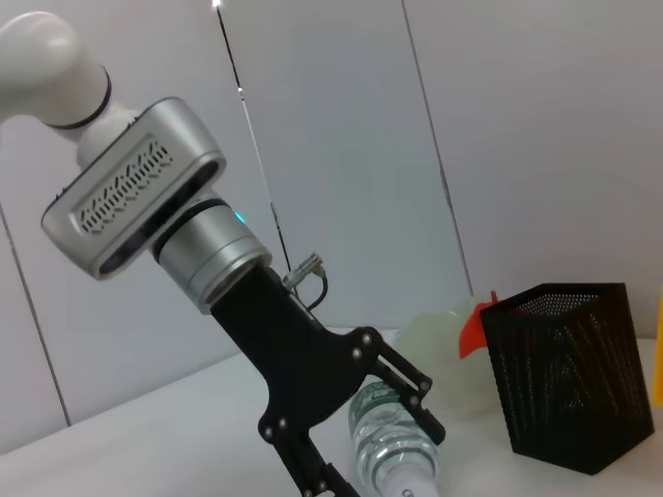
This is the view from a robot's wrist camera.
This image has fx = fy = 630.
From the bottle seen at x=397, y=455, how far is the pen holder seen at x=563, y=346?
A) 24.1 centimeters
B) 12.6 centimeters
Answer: B)
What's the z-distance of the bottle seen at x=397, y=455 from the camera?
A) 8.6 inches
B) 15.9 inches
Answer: B)
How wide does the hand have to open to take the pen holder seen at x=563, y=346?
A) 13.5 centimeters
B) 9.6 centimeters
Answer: B)
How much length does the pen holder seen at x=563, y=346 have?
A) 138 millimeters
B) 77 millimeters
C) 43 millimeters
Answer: A)
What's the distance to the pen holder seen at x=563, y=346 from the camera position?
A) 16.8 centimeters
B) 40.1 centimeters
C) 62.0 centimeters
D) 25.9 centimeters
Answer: B)
